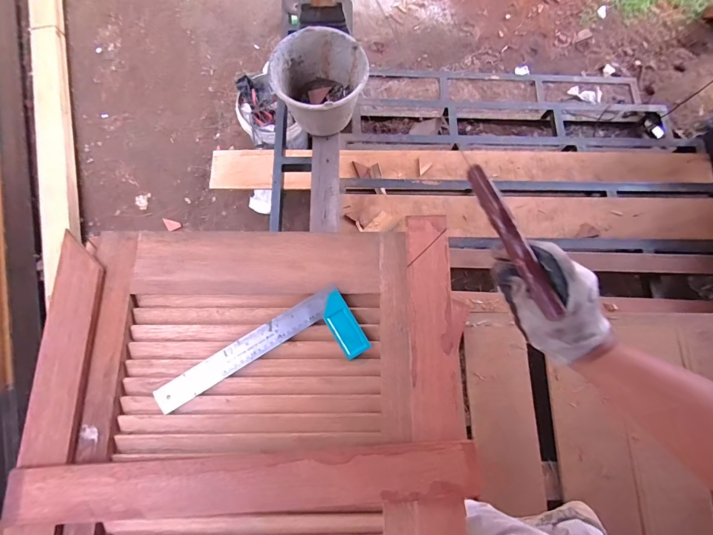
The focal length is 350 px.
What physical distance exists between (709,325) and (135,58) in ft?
8.816

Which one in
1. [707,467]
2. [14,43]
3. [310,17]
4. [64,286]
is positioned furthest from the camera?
[14,43]

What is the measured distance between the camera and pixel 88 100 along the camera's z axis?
1.810m

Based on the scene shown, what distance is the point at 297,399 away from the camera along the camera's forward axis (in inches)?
20.03

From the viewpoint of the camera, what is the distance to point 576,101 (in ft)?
6.075

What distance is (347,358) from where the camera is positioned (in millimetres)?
516

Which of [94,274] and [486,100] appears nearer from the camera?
[94,274]

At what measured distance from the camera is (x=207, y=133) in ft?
6.016

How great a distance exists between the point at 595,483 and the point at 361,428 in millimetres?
808

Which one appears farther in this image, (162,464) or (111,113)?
(111,113)

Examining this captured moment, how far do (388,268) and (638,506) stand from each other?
0.937m

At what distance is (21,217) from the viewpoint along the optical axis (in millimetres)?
1601

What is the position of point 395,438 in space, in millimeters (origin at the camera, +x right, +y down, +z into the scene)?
(55, 242, 493)

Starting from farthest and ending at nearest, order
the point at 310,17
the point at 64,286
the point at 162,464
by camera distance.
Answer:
1. the point at 310,17
2. the point at 64,286
3. the point at 162,464

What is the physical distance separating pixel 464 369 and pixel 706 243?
111.8 cm

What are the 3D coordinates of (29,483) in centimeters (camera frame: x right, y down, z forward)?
(-41.2, 27.3, 43.9)

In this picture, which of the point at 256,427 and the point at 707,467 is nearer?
the point at 707,467

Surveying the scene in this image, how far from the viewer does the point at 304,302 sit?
1.720 ft

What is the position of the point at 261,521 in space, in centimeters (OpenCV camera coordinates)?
(-12.5, 33.6, 46.1)

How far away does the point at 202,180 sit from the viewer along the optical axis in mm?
1820

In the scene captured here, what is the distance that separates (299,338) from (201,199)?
1.541 metres

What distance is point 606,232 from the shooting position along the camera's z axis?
139.8 cm

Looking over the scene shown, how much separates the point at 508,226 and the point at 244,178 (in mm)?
1396
